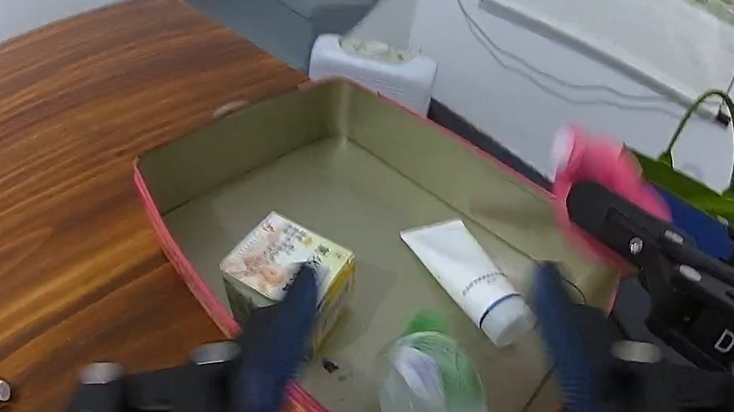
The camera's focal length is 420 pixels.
<question>What's the grasp width for the white tube at <474, 275>? Answer in centimetres. Return JSON.</question>
<answer>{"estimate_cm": 3.3}</answer>
<question>Which of these is closer to the viewer: the small printed box at <285, 260> or the tabletop at <76, 103>? Return JSON.</question>
<answer>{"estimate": "small printed box"}</answer>
<question>Which has the lower depth value, the green cap at <428, 323> or the red container at <180, 260>? Return JSON.</question>
<answer>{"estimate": "red container"}</answer>
<question>Find the distance between the white tube at <474, 275> and the camera. Answer in centimetres. Return JSON.</question>
<answer>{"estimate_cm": 22.8}</answer>
